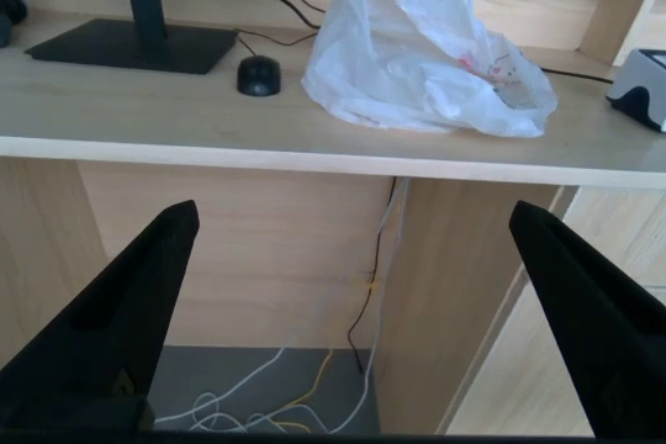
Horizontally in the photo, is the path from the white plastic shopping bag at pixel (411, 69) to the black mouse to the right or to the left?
left
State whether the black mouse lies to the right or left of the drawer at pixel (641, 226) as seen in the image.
left
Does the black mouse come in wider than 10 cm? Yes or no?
no
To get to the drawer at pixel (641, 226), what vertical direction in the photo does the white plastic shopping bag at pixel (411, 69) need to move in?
down
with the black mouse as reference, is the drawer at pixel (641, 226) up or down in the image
down
